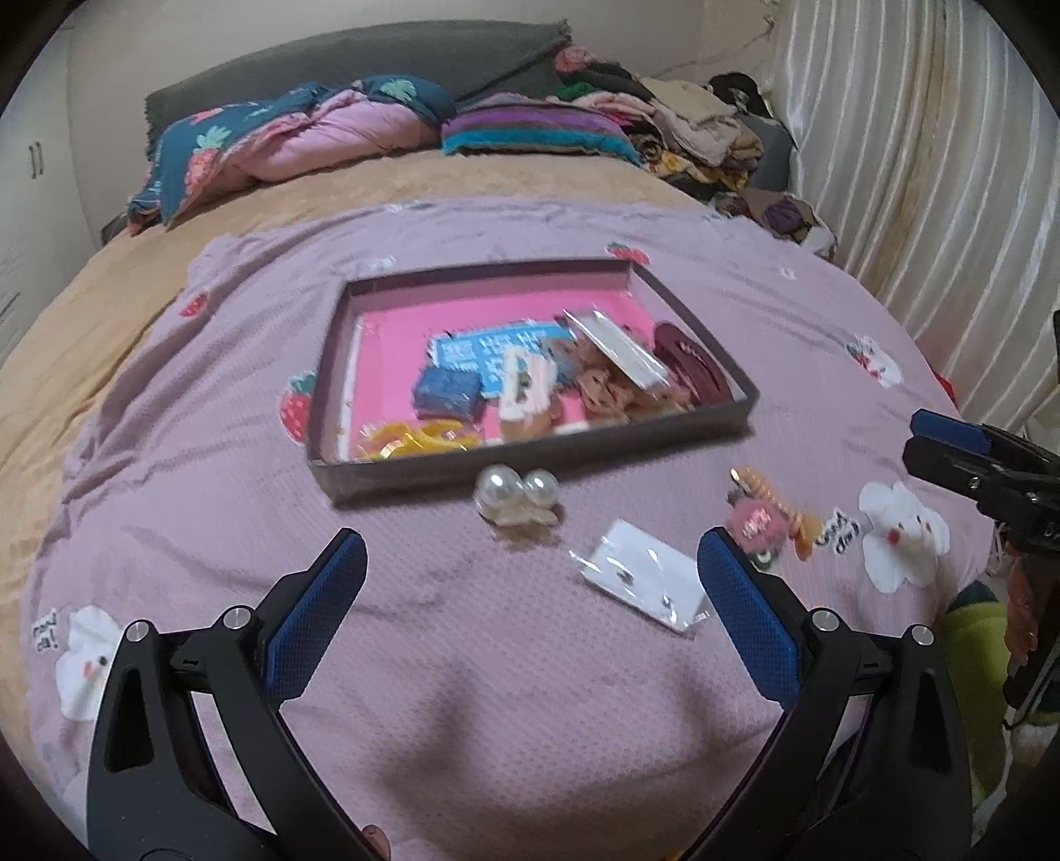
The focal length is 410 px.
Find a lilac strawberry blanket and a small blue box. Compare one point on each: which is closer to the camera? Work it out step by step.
Lilac strawberry blanket: pixel (487, 707), depth ~ 15.4 cm
Small blue box: pixel (443, 393), depth ~ 26.2 cm
Depths: 15.4 < 26.2
Closer to the camera: lilac strawberry blanket
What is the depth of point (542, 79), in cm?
147.3
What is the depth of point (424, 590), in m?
0.193
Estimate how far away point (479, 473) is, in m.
0.233
